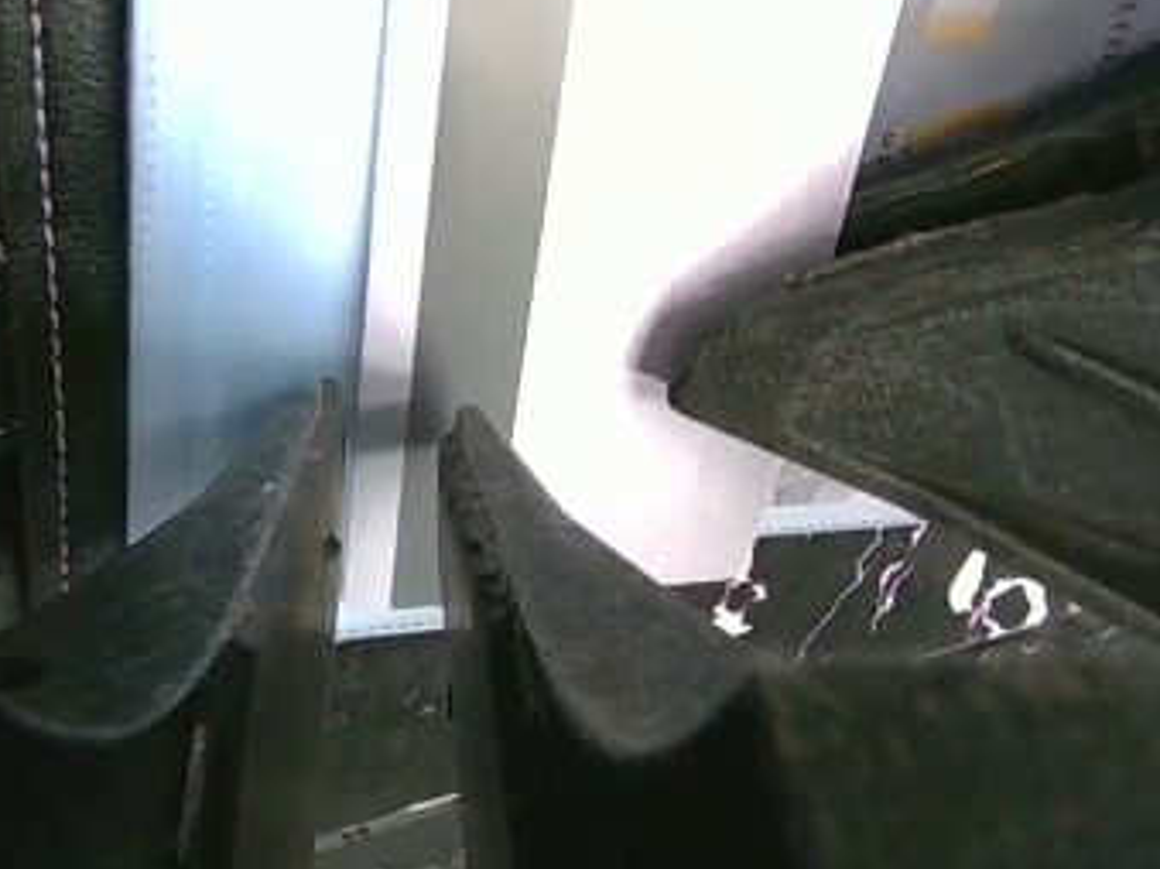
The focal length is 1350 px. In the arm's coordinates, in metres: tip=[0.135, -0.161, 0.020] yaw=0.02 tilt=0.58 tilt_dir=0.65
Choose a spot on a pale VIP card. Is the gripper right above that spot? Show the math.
Pale VIP card: at (617, 128)
Going straight down, the gripper lands at: (375, 414)
Error right in the image ≈ 0.027 m
Error up in the image ≈ 0.031 m
Image right, in the arm's axes = (cos(yaw), sin(yaw)) = (cos(0.02), sin(0.02)) = (1.000, 0.020)
Image up, in the arm's axes = (-sin(yaw), cos(yaw)) = (-0.020, 1.000)
Move = error right × image right + error up × image up = 0.027 × (1.000, 0.020) + 0.031 × (-0.020, 1.000) = (0.026, 0.032) m
Goal = tip + move = (0.135, -0.161) + (0.026, 0.032) = (0.161, -0.129) m
Length of the move = √(0.026² + 0.032²) = 0.041 m
Lined up (within 0.02 m)? 0.041 ≥ 0.02, so no
